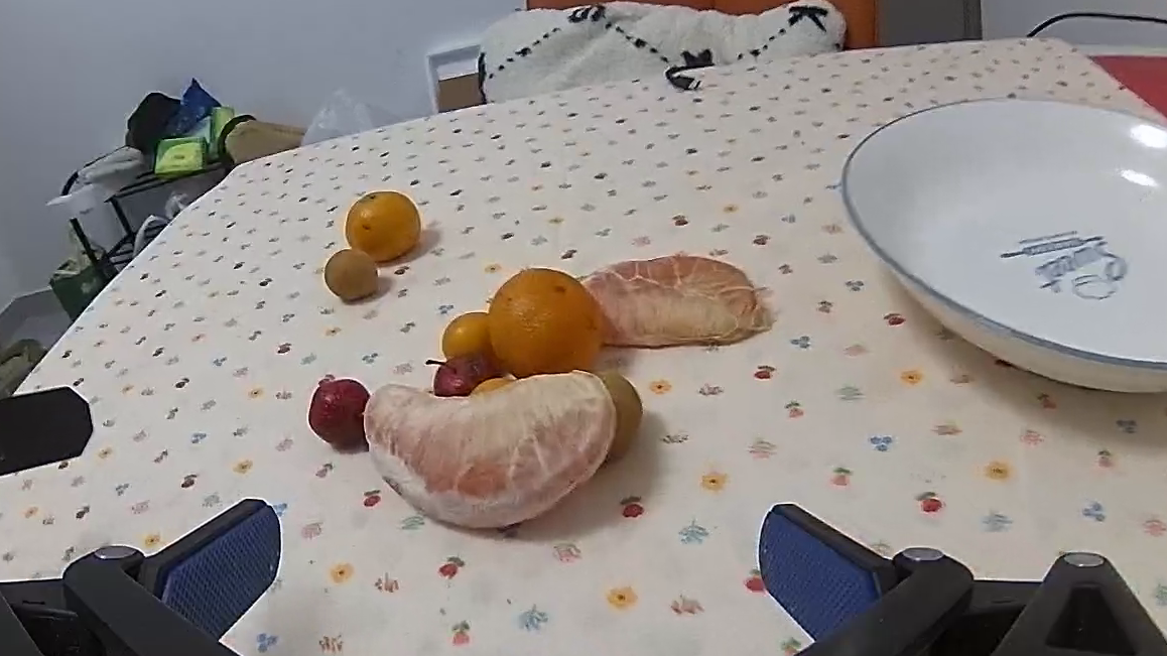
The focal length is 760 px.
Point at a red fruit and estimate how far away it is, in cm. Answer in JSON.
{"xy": [341, 400], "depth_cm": 25.5}
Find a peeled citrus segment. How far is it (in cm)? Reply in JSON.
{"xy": [486, 460], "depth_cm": 20.5}
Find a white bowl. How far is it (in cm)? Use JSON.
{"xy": [1101, 250], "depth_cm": 23.3}
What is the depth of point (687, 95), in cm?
47.7
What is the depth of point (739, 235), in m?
0.31
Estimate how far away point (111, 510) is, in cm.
26.3
